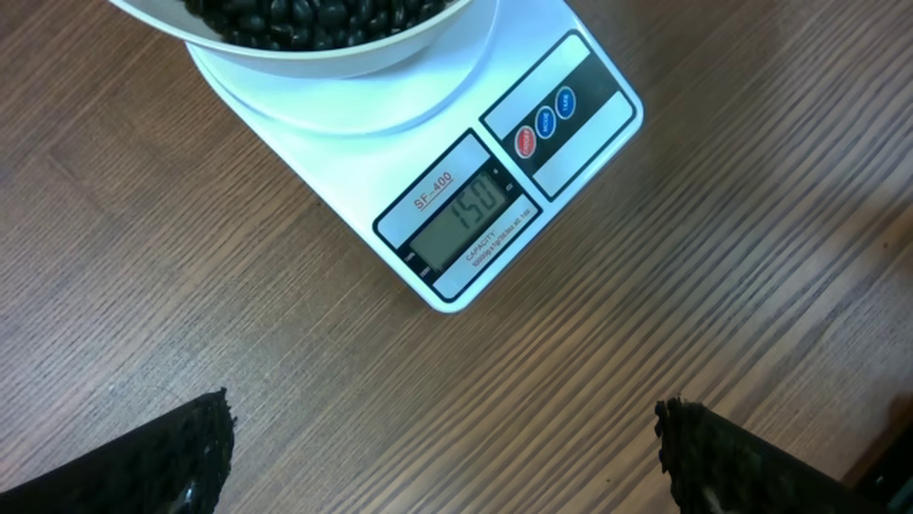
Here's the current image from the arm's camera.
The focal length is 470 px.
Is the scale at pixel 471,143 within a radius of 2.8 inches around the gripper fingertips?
No.
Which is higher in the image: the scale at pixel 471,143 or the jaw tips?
The scale at pixel 471,143.
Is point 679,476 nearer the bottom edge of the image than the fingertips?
Yes.
